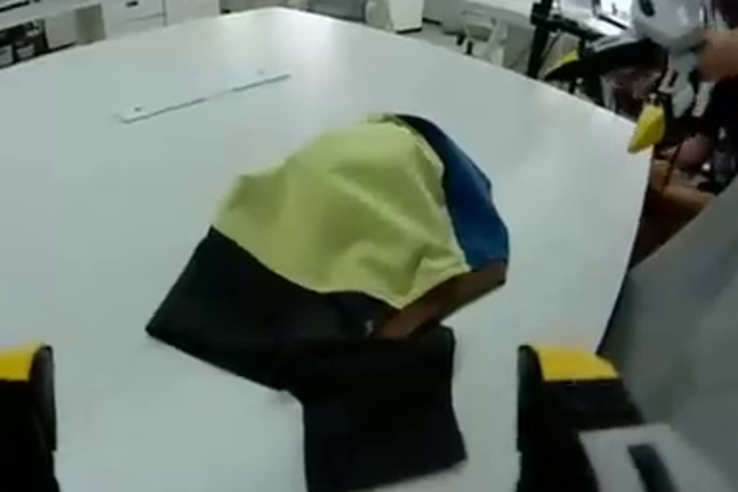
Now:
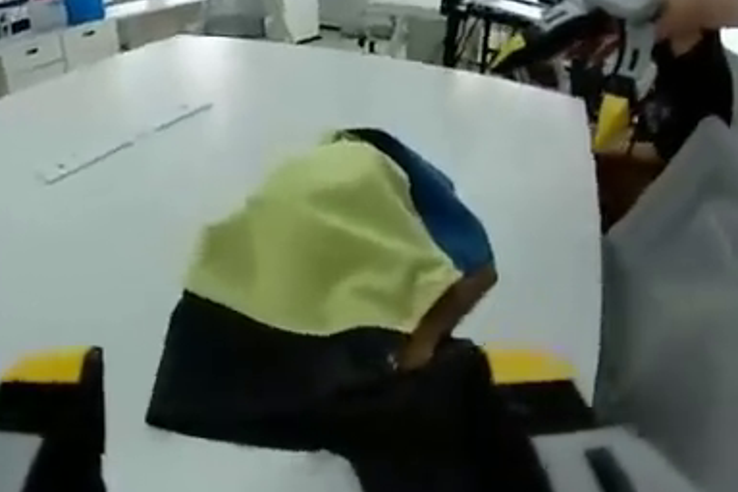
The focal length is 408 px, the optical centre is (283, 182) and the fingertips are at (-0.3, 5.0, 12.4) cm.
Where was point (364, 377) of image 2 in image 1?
[338, 336]
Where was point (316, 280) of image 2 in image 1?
[328, 242]
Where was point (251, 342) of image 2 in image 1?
[255, 282]
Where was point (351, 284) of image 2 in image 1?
[358, 253]
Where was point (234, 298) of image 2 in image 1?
[250, 242]
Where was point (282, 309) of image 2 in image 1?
[290, 261]
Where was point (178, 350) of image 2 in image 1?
[192, 277]
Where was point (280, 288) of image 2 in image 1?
[293, 242]
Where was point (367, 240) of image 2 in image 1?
[384, 216]
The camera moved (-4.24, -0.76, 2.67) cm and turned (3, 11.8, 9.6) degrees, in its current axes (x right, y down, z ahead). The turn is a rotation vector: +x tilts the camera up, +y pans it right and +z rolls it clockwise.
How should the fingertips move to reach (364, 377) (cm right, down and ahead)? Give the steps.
Match in image 1: (338, 336)
Lens distortion: large, but it mostly cancels out here
With the camera's turn undone = (338, 336) rotated by (-3, -11.8, -9.6) degrees = (281, 354)
Disparity in x = 281 - 364 = -83 px
Pixels from centre = 281 - 283 = -2 px
Depth = (focal length * move right - pixels from centre * move ahead) / disparity = (408 * (-4.24) - (-2) * 2.67) / (-83) = (-1729.92 - (-5.34)) / (-83) = -1724.58 / (-83) = 20.8 cm
Right of the camera ~ 4.5 cm
Down from the camera ~ 11.1 cm
From the fingertips = (right, down, depth) - fingertips = (4.5, 11.1, 20.8) - (-0.3, 5.0, 12.4) = (4.8, 6.1, 8.4) cm
Would the fingertips close on that exact spot? no
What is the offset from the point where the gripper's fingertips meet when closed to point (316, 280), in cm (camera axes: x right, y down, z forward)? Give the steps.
Match in image 1: (328, 242)
Lens distortion: small
With the camera's turn undone = (328, 242) rotated by (-3, -11.8, -9.6) degrees = (255, 262)
Disparity in x = 255 - 316 = -61 px
Pixels from centre = 255 - 283 = -28 px
Depth = (focal length * move right - pixels from centre * move ahead) / disparity = (408 * (-4.24) - (-28) * 2.67) / (-61) = (-1729.92 - (-74.76)) / (-61) = -1655.16 / (-61) = 27.1 cm
Right of the camera ~ 2.3 cm
Down from the camera ~ 6.7 cm
From the fingertips = (right, down, depth) - fingertips = (2.3, 6.7, 27.1) - (-0.3, 5.0, 12.4) = (2.6, 1.7, 14.7) cm
Would the fingertips close on that exact spot? no
